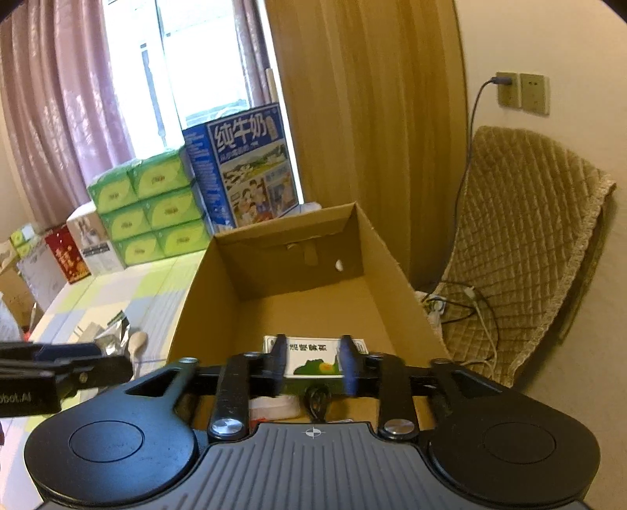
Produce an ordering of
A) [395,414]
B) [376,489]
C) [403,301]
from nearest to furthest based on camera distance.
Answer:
1. [376,489]
2. [395,414]
3. [403,301]

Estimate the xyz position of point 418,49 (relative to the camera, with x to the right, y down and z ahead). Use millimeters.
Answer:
(273, -567, 555)

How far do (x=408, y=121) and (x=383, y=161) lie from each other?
0.131m

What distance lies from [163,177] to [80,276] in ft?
1.414

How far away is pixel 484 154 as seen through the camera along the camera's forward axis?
57.2 centimetres

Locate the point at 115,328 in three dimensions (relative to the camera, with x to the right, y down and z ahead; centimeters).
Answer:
(-33.4, 9.7, 41.7)

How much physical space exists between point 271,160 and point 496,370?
757 mm

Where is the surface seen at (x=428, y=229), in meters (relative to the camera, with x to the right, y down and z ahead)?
(0.363, -0.131, 0.862)

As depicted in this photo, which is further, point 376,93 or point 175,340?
point 376,93

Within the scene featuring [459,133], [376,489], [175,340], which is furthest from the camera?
[459,133]

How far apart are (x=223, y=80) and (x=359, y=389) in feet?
5.891

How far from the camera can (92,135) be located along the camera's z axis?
1.194 meters

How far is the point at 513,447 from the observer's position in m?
0.043

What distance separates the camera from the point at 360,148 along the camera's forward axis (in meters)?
0.698

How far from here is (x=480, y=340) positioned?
0.688m

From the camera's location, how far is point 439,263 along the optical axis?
0.941m

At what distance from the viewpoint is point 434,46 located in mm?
550

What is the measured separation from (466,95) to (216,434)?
0.901 m

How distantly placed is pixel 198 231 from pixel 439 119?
684 mm

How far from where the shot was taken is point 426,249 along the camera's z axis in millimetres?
903

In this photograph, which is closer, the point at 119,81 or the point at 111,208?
the point at 111,208

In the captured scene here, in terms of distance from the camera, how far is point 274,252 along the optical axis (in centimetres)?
42.8

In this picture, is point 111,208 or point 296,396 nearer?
point 296,396
